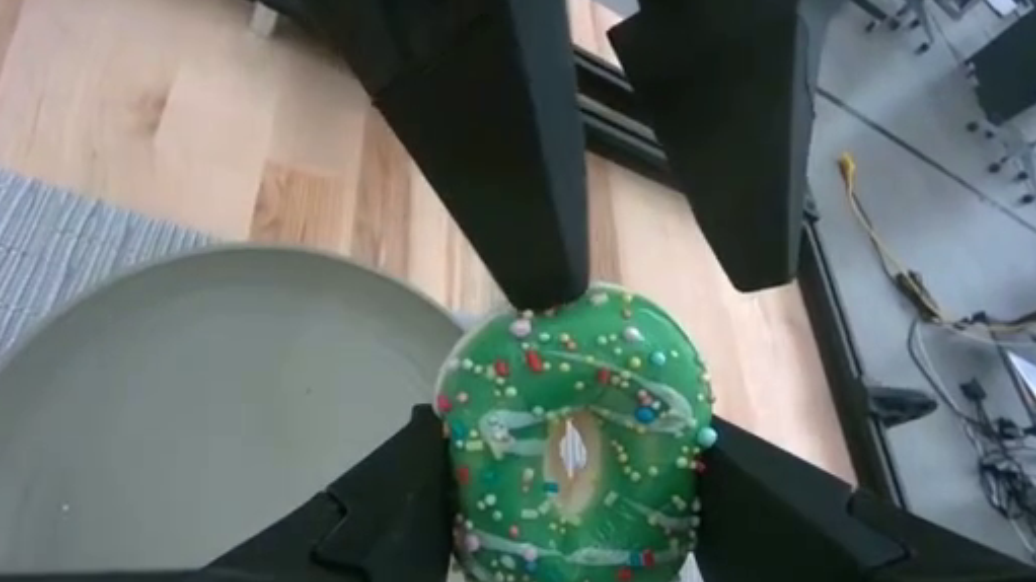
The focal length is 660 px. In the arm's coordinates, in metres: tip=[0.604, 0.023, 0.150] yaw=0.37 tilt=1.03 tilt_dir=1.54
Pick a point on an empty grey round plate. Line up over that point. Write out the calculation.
Empty grey round plate: at (136, 437)
Spot straight below the gripper: (567, 429)
Gap right in the picture ~ -0.055 m
Gap up in the picture ~ 0.036 m
Picture right, in the arm's axes = (cos(yaw), sin(yaw)) = (cos(0.37), sin(0.37)) = (0.932, 0.362)
Picture up, in the arm's axes = (-sin(yaw), cos(yaw)) = (-0.362, 0.932)
Move = gap right * picture right + gap up * picture up = -0.055 * (0.932, 0.362) + 0.036 * (-0.362, 0.932) = (-0.064, 0.014) m
New position = tip + move = (0.604, 0.023) + (-0.064, 0.014) = (0.540, 0.037) m
Length of the move = sqrt((-0.064)**2 + 0.014**2) = 0.066 m
Lined up before moving (within 0.02 m)? 0.066 >= 0.02, so no
